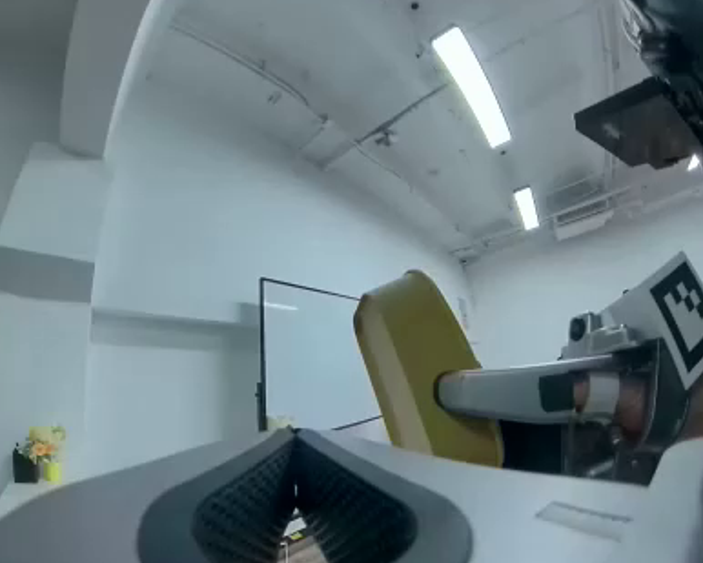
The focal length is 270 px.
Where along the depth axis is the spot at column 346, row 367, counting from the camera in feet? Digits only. 5.8
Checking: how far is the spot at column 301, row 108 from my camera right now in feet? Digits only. 6.2
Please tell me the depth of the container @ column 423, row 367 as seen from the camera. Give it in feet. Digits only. 0.6
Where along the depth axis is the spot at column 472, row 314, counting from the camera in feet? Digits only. 15.5
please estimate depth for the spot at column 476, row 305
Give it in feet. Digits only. 15.7
